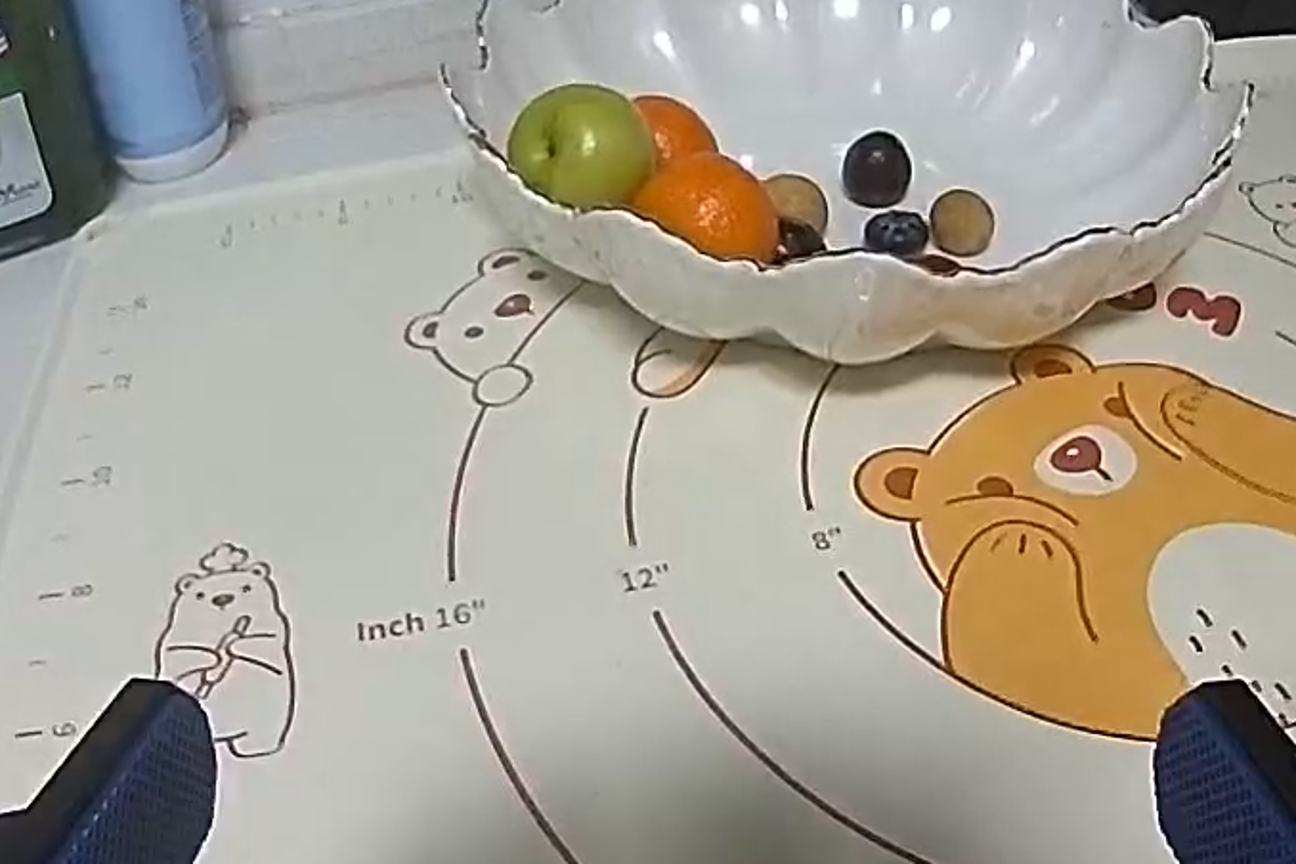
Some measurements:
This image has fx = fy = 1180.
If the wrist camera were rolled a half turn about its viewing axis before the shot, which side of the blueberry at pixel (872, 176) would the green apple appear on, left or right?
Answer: right
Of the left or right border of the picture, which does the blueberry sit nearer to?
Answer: right
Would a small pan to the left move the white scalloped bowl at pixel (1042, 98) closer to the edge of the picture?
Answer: yes
